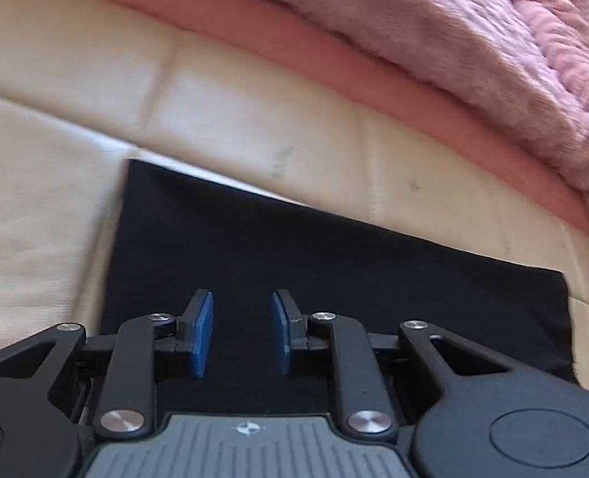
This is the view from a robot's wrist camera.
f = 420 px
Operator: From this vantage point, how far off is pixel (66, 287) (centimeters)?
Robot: 20.5 centimeters
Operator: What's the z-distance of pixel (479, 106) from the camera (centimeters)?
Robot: 51.3 centimeters
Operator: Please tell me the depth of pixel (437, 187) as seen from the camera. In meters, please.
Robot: 0.422 meters
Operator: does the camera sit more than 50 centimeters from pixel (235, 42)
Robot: No
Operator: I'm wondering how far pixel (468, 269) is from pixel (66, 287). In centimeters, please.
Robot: 32.0 centimeters
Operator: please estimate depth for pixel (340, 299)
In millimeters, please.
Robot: 283 millimeters
